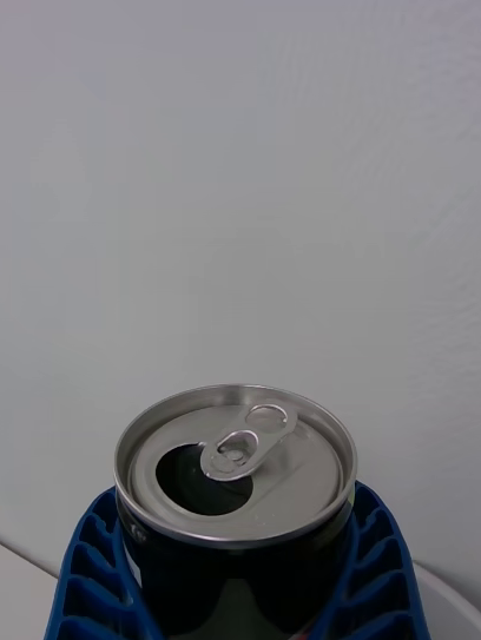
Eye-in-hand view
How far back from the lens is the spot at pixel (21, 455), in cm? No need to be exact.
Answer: Depth: 43 centimeters.
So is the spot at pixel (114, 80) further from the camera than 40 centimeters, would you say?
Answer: no
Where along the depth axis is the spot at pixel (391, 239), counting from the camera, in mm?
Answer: Maybe 178 millimeters.
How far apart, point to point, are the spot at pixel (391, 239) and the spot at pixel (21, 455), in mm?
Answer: It's about 398 millimeters.
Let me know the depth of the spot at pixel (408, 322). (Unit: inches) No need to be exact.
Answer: 7 inches.
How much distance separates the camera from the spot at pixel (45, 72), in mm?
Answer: It's about 231 millimeters away.
